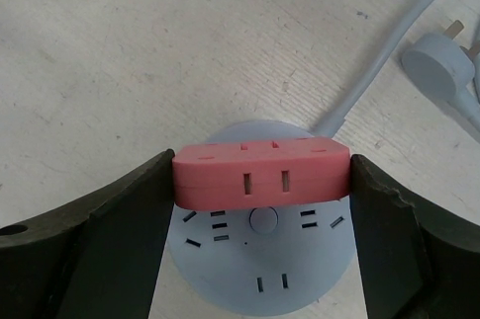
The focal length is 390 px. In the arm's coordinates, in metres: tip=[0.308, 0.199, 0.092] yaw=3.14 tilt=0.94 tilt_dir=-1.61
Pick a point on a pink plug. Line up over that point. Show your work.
Pink plug: at (259, 172)
Where the gripper would land: (262, 163)
Offset right in the picture: about -0.001 m
Offset up in the picture: about -0.002 m
Picture right, in the arm's axes = (cos(yaw), sin(yaw)) = (cos(3.14), sin(3.14)) = (-1.000, 0.002)
Picture up, in the arm's axes = (-sin(yaw), cos(yaw)) = (-0.002, -1.000)
Move = offset right * picture right + offset up * picture up = -0.001 * (-1.000, 0.002) + (-0.002) * (-0.002, -1.000) = (0.001, 0.002) m
New position = tip + move = (0.308, 0.199) + (0.001, 0.002) = (0.309, 0.201) m
Distance to move = sqrt(0.001^2 + 0.002^2) = 0.002 m
Lined up to begin with (within 0.02 m)? 0.002 < 0.02, so yes
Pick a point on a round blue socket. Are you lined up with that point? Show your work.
Round blue socket: at (259, 278)
Where the gripper would land: (262, 163)
Offset right in the picture: about -0.001 m
Offset up in the picture: about -0.061 m
Picture right, in the arm's axes = (cos(yaw), sin(yaw)) = (cos(3.14), sin(3.14)) = (-1.000, 0.002)
Picture up, in the arm's axes = (-sin(yaw), cos(yaw)) = (-0.002, -1.000)
Move = offset right * picture right + offset up * picture up = -0.001 * (-1.000, 0.002) + (-0.061) * (-0.002, -1.000) = (0.001, 0.061) m
New position = tip + move = (0.308, 0.199) + (0.001, 0.061) = (0.309, 0.260) m
Distance to move = sqrt(0.001^2 + 0.061^2) = 0.061 m
Lined up (within 0.02 m)? 0.061 >= 0.02, so no
